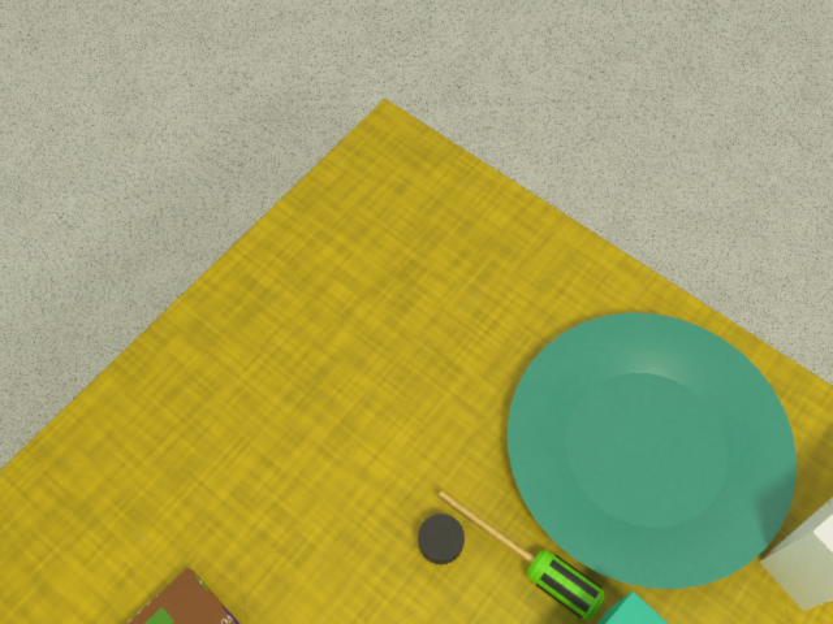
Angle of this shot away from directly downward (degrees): 26
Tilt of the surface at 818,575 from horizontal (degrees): 90
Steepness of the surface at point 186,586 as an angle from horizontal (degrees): 0
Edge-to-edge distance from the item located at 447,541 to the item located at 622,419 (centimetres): 4.7
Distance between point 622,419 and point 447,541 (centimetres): 16.2
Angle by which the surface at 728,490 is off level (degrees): 21
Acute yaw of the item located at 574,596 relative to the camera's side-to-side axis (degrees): 36
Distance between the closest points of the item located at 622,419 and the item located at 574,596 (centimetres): 0.5
